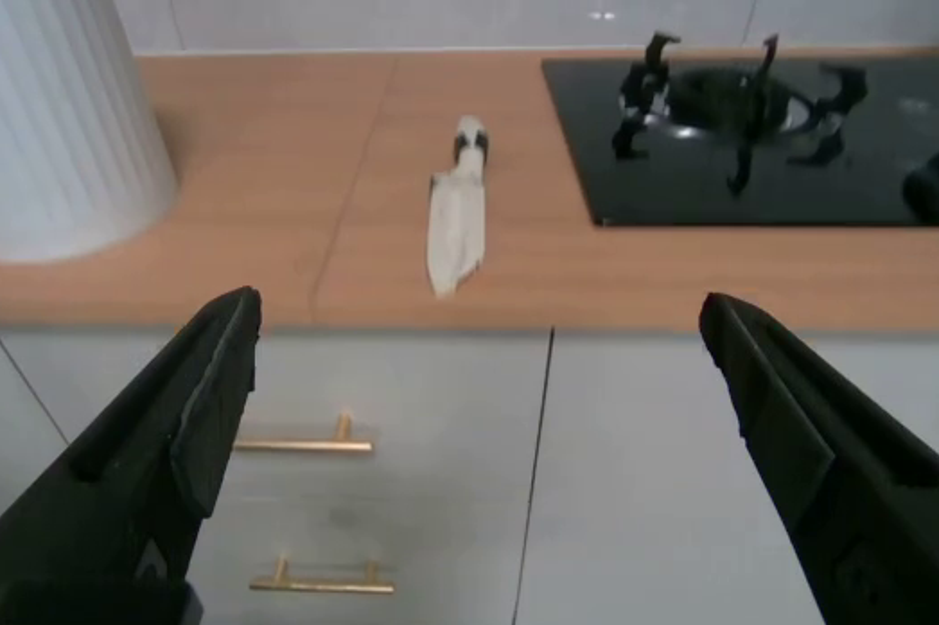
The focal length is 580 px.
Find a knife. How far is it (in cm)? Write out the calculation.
Location: (456, 205)
Edge pixels: (429, 205), (485, 207)
Apparent span = √((485 - 429)² + (207 - 205)²) = 56 px
Physical span ≈ 4.2 cm
Distance = focal length · physical span / apparent span = 580 · 4.2 / 56 = 43.5 cm
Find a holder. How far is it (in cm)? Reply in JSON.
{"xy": [22, 117], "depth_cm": 35.0}
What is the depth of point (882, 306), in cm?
35.8
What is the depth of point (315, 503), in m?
0.543
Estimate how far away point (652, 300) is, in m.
0.360
